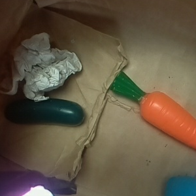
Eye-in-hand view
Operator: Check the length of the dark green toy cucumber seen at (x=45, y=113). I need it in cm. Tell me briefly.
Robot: Roughly 6.9 cm.
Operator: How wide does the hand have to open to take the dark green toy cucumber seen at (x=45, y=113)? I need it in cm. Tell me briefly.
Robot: Maybe 2.1 cm.
